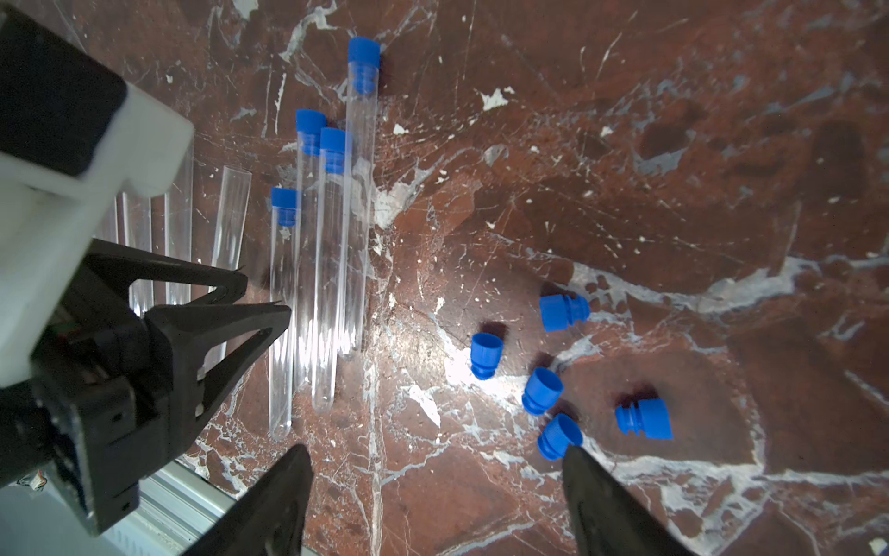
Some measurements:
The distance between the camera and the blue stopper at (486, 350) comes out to 15.6cm.
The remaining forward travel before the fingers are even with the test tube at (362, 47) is 11.8cm.
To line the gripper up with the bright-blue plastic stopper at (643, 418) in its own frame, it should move 9.2cm right and 2.5cm down.
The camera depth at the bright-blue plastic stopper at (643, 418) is 13.9cm.
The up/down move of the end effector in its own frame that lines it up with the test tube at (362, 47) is 11.4cm up.
